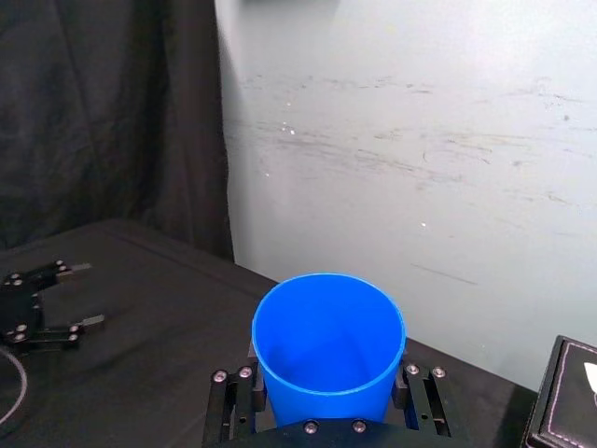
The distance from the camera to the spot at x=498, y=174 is 57.2 cm.
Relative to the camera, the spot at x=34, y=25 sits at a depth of 62.9 cm.
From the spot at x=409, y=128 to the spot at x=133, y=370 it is 55.5 cm.
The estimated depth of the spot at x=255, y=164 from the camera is 92.2 cm.
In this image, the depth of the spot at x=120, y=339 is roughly 47.3 cm.
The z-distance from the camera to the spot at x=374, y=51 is 63.2 cm.
